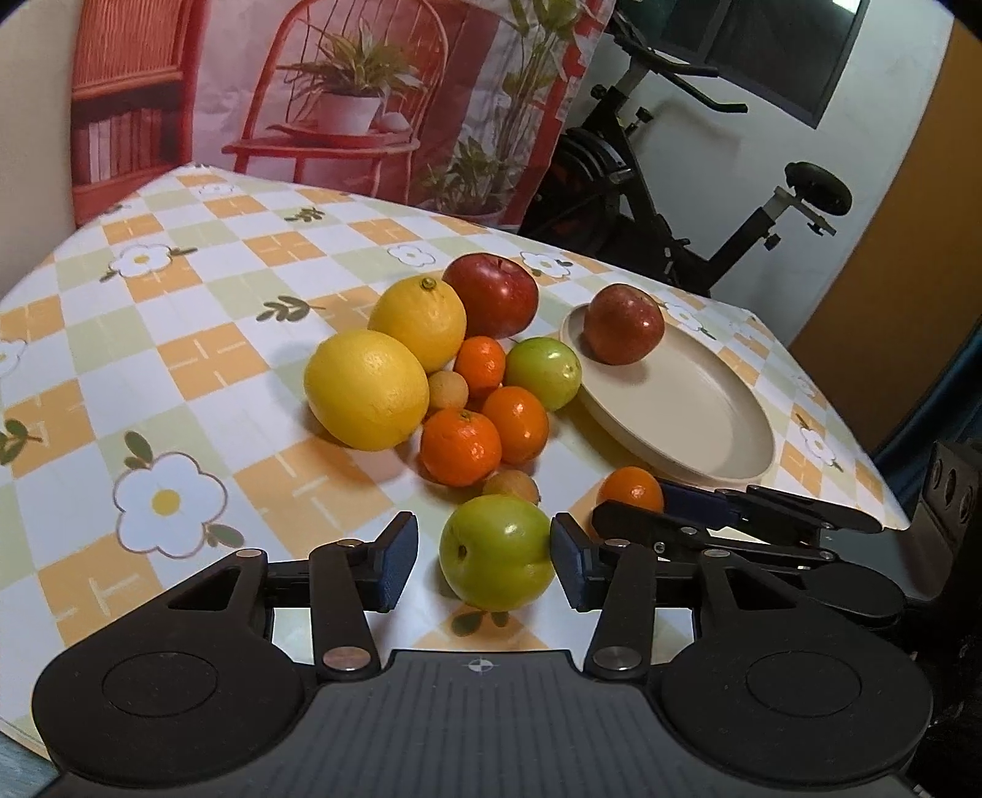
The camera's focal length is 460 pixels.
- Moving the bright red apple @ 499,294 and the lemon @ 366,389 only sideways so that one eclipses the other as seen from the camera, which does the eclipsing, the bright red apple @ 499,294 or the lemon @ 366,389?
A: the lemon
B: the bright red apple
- A
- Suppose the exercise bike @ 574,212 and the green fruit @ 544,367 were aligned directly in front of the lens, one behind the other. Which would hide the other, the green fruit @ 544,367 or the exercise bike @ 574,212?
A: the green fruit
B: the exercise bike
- A
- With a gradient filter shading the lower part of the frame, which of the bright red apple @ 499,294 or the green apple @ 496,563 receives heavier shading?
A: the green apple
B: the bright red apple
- A
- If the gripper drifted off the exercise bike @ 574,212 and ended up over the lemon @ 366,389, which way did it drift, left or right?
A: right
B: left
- B
